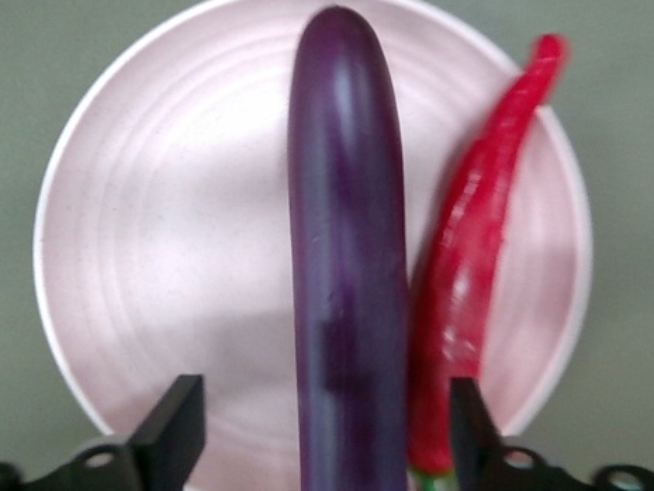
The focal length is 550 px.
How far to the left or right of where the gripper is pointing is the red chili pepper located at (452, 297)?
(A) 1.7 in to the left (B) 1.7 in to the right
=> (B) 1.7 in to the right
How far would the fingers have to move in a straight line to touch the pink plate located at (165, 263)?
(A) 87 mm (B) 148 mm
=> (A) 87 mm
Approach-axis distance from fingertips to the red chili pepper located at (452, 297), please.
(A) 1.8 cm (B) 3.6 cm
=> (B) 3.6 cm
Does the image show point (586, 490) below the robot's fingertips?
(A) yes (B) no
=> (A) yes
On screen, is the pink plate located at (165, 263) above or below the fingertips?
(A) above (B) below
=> (A) above
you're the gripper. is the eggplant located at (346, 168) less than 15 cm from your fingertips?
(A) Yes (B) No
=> (A) Yes
